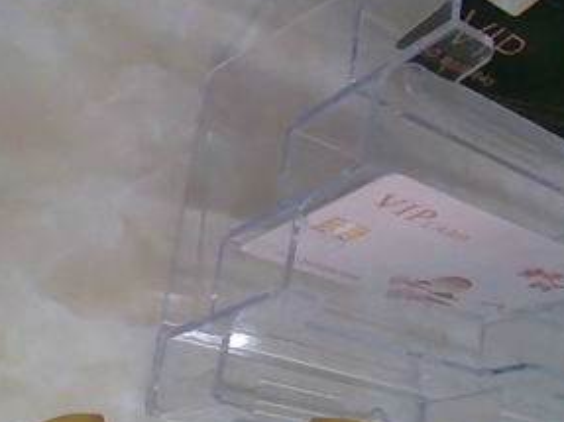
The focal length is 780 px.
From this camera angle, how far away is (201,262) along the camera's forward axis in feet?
0.725

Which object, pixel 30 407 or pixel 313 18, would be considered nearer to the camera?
pixel 30 407

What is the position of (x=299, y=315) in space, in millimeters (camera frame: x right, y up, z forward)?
(5, -31, 239)

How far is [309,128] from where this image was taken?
252mm

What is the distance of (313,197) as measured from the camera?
0.178m

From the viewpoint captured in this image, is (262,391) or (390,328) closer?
(262,391)

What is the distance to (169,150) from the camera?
22.1cm

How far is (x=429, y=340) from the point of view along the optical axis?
271mm

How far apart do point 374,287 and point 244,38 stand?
8.8 cm

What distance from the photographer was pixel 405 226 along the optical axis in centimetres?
18.4

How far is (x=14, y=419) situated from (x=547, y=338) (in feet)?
0.686

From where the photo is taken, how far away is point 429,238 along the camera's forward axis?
0.191 meters

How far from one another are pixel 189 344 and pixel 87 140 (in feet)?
0.206

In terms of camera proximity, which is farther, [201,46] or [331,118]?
[331,118]

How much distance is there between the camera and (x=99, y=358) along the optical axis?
7.77 inches

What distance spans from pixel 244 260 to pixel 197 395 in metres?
0.041

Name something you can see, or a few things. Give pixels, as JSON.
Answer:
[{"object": "clear card holder", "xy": [264, 138]}]

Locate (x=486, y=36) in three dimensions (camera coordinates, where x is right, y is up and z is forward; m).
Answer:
(0.046, 0.040, 0.179)
